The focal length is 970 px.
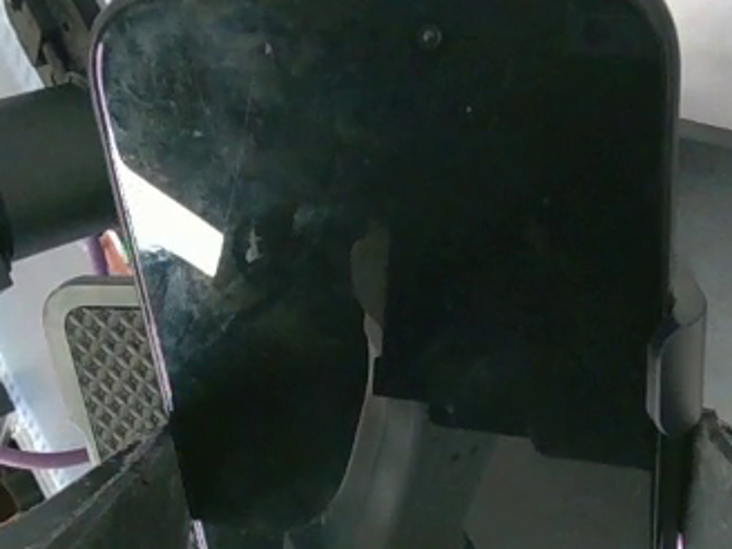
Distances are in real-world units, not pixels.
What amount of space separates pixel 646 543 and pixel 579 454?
0.018 m

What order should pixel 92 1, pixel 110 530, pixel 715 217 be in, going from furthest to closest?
pixel 92 1 → pixel 715 217 → pixel 110 530

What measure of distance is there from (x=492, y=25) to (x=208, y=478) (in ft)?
0.251

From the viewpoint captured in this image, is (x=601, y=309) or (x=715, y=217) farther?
(x=715, y=217)

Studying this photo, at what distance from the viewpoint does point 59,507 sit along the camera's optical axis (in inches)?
4.16

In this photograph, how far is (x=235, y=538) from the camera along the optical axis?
0.146 meters

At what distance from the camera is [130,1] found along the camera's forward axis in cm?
11.5

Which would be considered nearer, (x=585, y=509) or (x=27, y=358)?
(x=585, y=509)

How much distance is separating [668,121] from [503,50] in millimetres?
20

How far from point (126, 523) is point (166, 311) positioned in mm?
32

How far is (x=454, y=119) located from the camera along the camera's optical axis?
0.368 ft

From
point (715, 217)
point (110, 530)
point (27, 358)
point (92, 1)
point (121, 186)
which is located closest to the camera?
point (110, 530)

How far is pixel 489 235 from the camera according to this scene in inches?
4.62

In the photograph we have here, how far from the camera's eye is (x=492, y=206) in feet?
0.379

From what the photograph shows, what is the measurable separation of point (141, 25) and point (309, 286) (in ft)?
0.122

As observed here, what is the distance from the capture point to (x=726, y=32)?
17.5 cm

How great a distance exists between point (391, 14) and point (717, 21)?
0.306 ft

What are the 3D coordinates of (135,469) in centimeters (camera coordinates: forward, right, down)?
(11.7, -2.7, 2.4)

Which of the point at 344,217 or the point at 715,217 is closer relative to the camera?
the point at 344,217

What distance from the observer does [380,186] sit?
11.7cm

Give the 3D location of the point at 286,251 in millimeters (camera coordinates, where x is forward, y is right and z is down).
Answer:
(124, -10, -3)

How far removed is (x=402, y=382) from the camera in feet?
0.421

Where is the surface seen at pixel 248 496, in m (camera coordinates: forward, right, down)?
(0.141, -0.017, 0.033)
